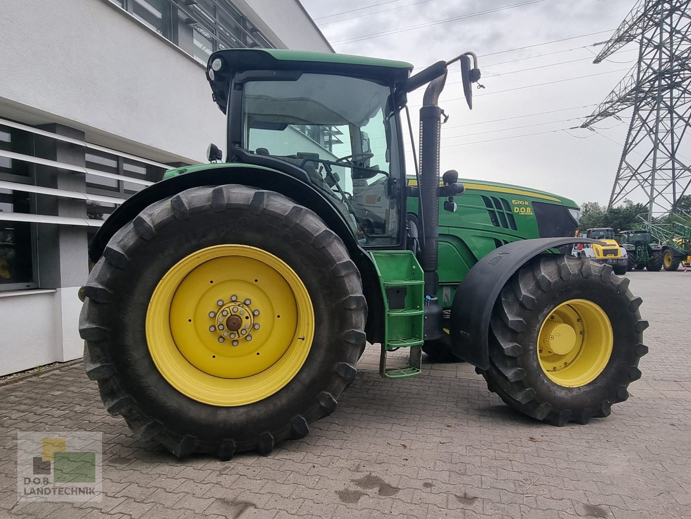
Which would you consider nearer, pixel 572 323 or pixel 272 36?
pixel 572 323

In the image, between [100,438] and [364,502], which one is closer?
[364,502]

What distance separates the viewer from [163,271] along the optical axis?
234cm

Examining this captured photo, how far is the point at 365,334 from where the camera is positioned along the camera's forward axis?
254 cm

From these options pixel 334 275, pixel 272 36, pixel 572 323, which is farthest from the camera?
pixel 272 36

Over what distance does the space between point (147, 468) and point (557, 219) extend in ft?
12.9

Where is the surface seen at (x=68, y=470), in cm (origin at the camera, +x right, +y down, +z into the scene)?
(-149, 113, 226)

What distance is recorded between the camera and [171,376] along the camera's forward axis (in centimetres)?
238

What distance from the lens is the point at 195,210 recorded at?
7.68ft

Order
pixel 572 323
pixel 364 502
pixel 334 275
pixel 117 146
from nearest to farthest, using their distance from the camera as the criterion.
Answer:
1. pixel 364 502
2. pixel 334 275
3. pixel 572 323
4. pixel 117 146

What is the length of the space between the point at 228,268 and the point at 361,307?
33.2 inches

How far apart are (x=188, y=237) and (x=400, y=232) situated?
152cm

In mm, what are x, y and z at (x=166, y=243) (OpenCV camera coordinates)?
(-983, -90, 2324)

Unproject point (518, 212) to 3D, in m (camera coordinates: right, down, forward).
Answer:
(1.62, -0.44, 3.95)

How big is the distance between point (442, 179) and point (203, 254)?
2.04m

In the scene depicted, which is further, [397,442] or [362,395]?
[362,395]

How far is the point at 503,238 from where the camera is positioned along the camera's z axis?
388 cm

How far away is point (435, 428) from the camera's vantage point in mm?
2864

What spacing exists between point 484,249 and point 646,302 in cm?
870

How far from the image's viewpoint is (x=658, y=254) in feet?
68.0

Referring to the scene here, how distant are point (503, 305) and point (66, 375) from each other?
13.1ft

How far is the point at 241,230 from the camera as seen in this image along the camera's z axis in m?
2.41

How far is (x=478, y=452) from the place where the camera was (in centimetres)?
251
